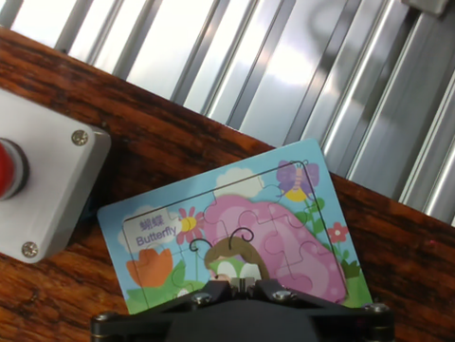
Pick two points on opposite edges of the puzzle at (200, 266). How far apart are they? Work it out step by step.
Actual size ≈ 14.7 cm
Opposite edges: (123, 292), (343, 219)
Size in the image = √((343 − 123)² + (292 − 219)²) = 232 px
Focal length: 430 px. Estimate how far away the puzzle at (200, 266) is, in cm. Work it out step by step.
Distance = focal length × actual size / size in the image = 430 × 14.7 / 232 = 27.2 cm
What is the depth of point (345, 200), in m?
0.28
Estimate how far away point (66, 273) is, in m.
0.27
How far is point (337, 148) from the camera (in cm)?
28.5
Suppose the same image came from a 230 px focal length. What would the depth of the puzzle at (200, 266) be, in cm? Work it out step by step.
Distance = focal length × actual size / size in the image = 230 × 14.7 / 232 = 14.6 cm
